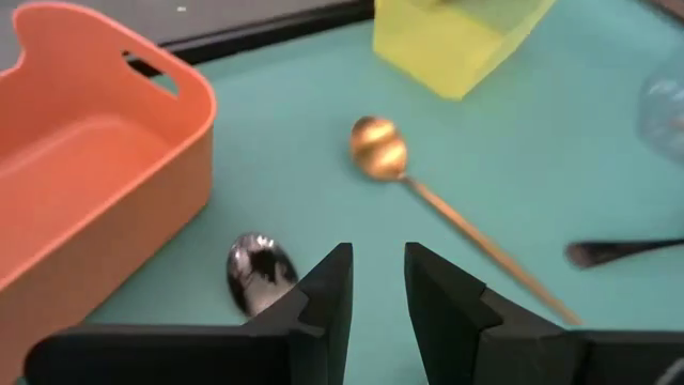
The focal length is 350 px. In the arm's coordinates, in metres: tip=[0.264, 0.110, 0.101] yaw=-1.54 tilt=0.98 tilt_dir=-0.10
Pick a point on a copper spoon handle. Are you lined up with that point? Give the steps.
Copper spoon handle: at (502, 258)
Where the gripper would land, going straight down: (327, 340)
Error right in the image ≈ 0.124 m
Error up in the image ≈ 0.058 m
Image right, in the arm's axes = (cos(yaw), sin(yaw)) = (cos(-1.54), sin(-1.54)) = (0.031, -1.000)
Image up, in the arm's axes = (-sin(yaw), cos(yaw)) = (1.000, 0.031)
Move = error right × image right + error up × image up = 0.124 × (0.031, -1.000) + 0.058 × (1.000, 0.031) = (0.062, -0.122) m
New position = tip + move = (0.264, 0.110) + (0.062, -0.122) = (0.326, -0.012) m
Length of the move = √(0.062² + (-0.122)²) = 0.137 m
Lined up (within 0.02 m)? 0.137 ≥ 0.02, so no
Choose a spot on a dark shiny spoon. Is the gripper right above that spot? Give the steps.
Dark shiny spoon: at (592, 252)
Where the gripper would land, going straight down: (327, 340)
Error right in the image ≈ 0.201 m
Error up in the image ≈ 0.068 m
Image right, in the arm's axes = (cos(yaw), sin(yaw)) = (cos(-1.54), sin(-1.54)) = (0.031, -1.000)
Image up, in the arm's axes = (-sin(yaw), cos(yaw)) = (1.000, 0.031)
Move = error right × image right + error up × image up = 0.201 × (0.031, -1.000) + 0.068 × (1.000, 0.031) = (0.074, -0.199) m
New position = tip + move = (0.264, 0.110) + (0.074, -0.199) = (0.338, -0.089) m
Length of the move = √(0.074² + (-0.199)²) = 0.212 m
Lined up (within 0.02 m)? 0.212 ≥ 0.02, so no
